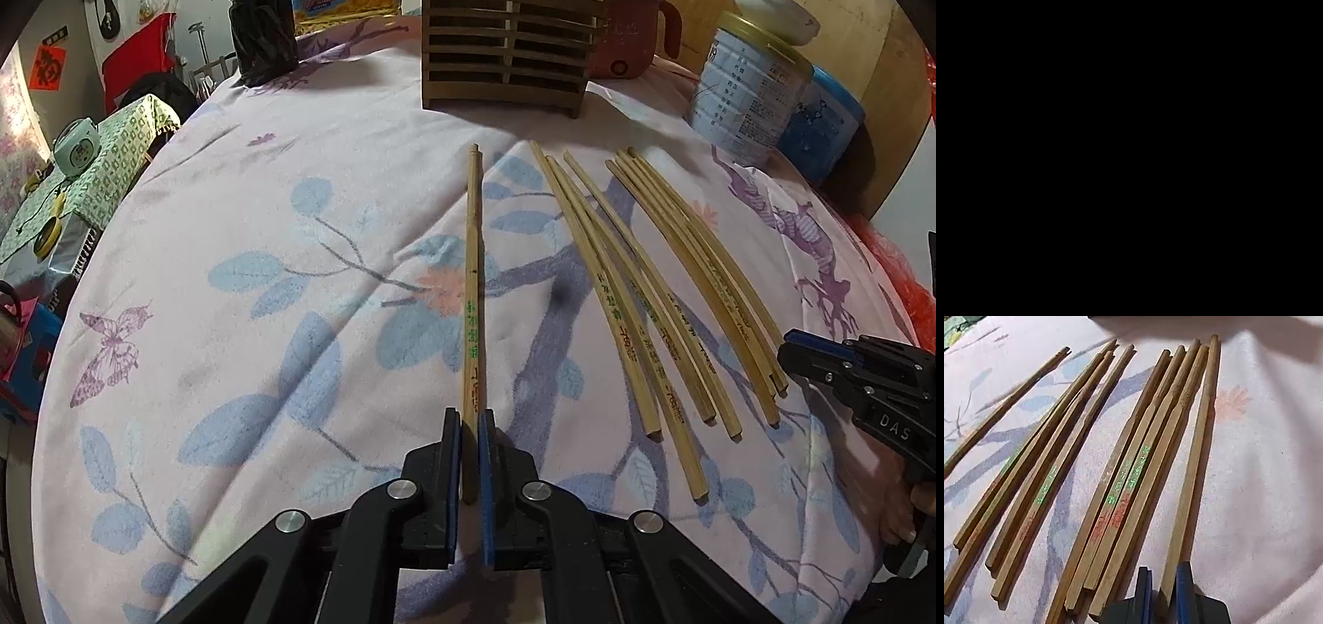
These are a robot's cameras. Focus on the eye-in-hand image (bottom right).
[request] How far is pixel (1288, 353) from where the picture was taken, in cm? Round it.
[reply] Around 21 cm.
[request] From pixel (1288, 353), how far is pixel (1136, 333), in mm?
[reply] Best guess: 138 mm.
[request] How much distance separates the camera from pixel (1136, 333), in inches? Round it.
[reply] The depth is 11 in.
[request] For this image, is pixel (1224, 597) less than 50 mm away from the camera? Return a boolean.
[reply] False
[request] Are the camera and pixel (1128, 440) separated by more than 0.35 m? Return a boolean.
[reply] False
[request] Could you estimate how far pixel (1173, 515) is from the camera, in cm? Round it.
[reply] The camera is 15 cm from pixel (1173, 515).
